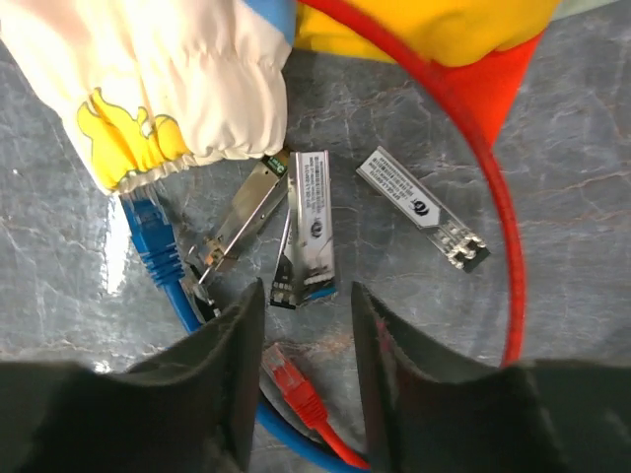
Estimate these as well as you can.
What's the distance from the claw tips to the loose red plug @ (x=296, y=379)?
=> 52mm
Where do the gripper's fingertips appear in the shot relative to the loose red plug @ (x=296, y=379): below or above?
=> above
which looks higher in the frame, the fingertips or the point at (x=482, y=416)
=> the fingertips
